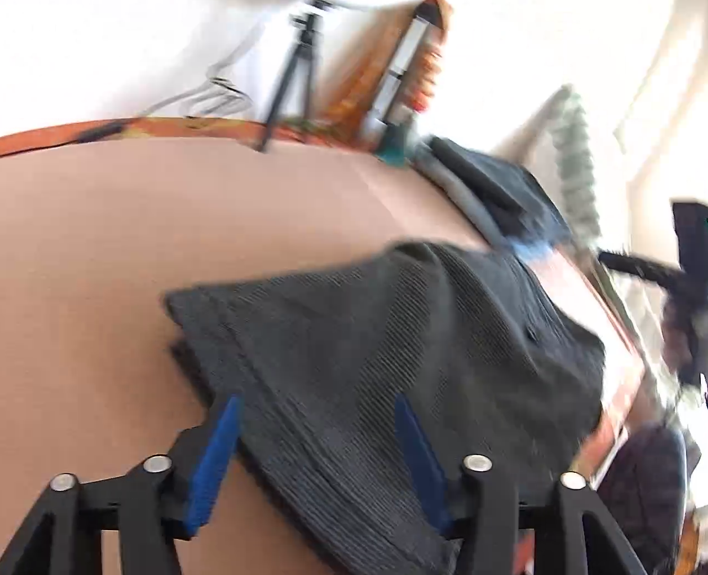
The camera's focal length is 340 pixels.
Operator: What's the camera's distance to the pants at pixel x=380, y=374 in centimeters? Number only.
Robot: 20.4
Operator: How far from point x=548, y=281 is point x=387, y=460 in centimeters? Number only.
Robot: 48.7
